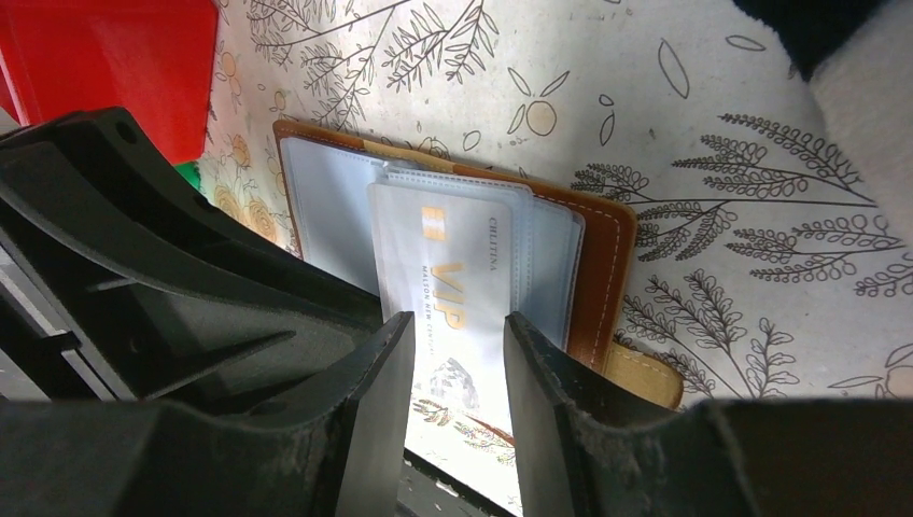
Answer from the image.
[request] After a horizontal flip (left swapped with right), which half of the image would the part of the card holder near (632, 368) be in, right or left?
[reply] left
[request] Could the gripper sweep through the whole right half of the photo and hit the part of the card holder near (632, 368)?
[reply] yes
